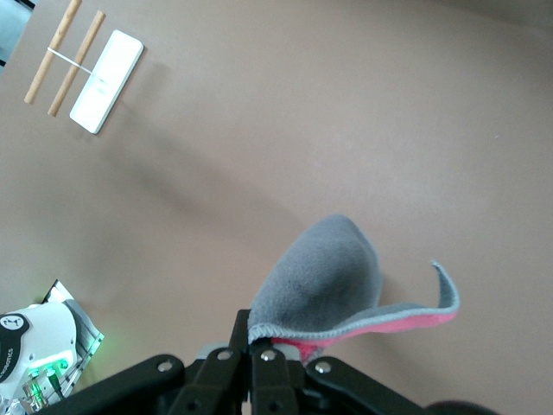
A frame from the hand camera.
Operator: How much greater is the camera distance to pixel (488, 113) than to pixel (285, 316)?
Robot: 33.0 centimeters
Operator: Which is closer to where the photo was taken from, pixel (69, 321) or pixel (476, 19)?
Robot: pixel (476, 19)
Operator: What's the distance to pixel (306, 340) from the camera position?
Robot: 16.1 centimeters
